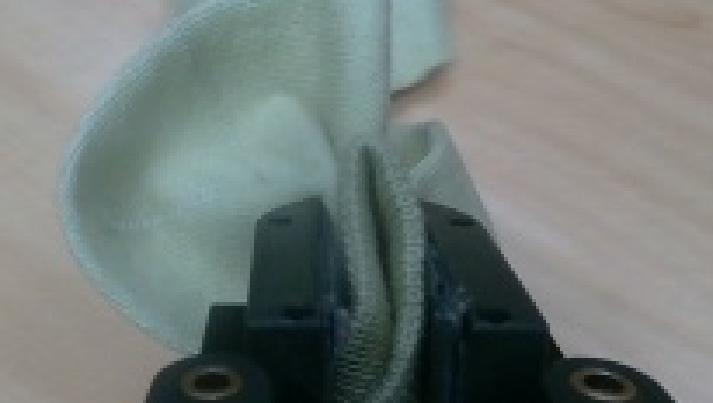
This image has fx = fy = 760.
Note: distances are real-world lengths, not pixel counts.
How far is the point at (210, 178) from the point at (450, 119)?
It's about 4.2in.
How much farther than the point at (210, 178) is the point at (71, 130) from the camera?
About 3.2in further away.
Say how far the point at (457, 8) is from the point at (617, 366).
Roughly 7.2in.
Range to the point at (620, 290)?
It's about 7.9in away.
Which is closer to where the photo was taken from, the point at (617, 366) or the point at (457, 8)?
The point at (617, 366) is the nearer one.
